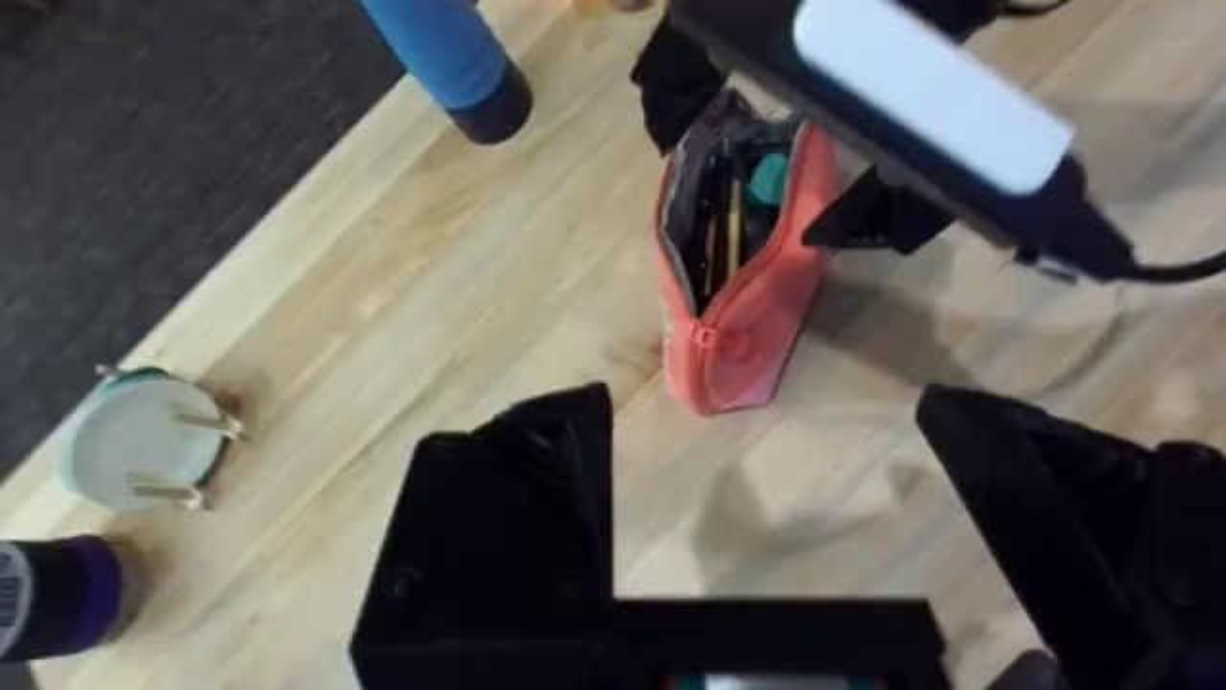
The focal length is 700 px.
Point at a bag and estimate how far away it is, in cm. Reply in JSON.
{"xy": [742, 271], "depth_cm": 44.6}
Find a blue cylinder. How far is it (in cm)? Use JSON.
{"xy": [445, 45], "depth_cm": 52.6}
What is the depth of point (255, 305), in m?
0.667
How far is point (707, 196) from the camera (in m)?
0.520
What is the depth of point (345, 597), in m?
0.560
